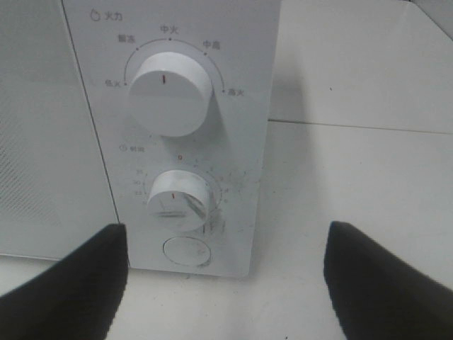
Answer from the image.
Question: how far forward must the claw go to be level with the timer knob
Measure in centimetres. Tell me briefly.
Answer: Roughly 7.8 cm.

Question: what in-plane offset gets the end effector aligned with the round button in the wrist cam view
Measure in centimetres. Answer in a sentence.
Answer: The move is 2.9 cm to the left and 8.4 cm down.

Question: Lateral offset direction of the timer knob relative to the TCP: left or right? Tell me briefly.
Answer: left

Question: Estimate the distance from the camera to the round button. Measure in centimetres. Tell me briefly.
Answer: Roughly 25.9 cm.

